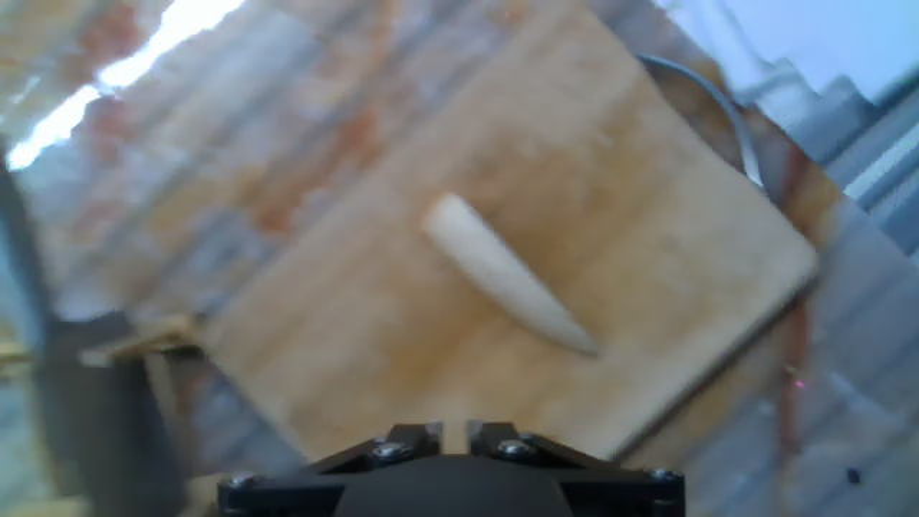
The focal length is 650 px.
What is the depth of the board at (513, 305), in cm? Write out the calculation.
Actual span ≈ 24.9 cm
Opposite edges: (379, 162), (633, 433)
Span in the image = √((633 − 379)² + (433 − 162)²) = 371 px
Distance from the camera = focal length × actual span ÷ span in the image = 650 × 24.9 ÷ 371 = 43.6 cm
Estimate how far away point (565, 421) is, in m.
0.429
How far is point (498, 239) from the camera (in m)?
0.411
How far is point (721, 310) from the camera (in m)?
0.422
